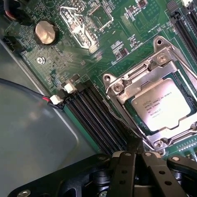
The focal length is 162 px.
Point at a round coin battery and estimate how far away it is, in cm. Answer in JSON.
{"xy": [45, 32], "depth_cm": 14.7}
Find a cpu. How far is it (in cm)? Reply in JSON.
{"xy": [165, 104], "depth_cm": 14.5}
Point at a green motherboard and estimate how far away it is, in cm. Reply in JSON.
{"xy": [126, 33], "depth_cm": 13.9}
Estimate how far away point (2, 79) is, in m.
0.13
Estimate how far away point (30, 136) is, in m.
0.13
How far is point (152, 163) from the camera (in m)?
0.10
